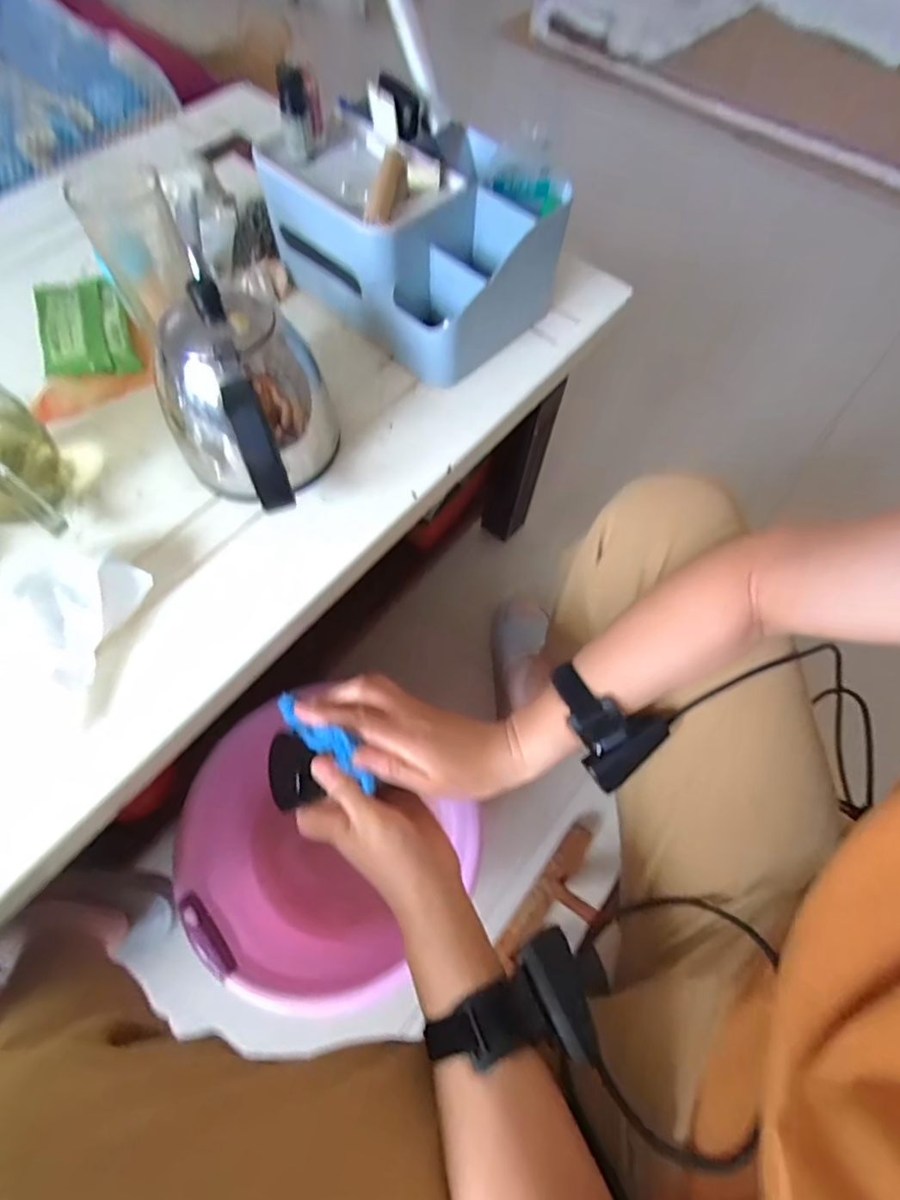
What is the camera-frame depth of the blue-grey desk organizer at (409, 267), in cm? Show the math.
Edge pixels: (262, 194), (572, 194)
Actual span parallel to the image plane ~ 29.5 cm
Apparent span = 572 - 262 = 310 px
Focal length ~ 530 px
Depth = focal length * actual span / apparent span = 530 * 29.5 / 310 = 50.4 cm
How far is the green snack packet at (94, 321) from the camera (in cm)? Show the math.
Edge pixels: (37, 326), (130, 326)
Actual span parallel to the image plane ~ 9.0 cm
Apparent span = 130 - 37 = 93 px
Depth = focal length * actual span / apparent span = 530 * 9.0 / 93 = 51.3 cm
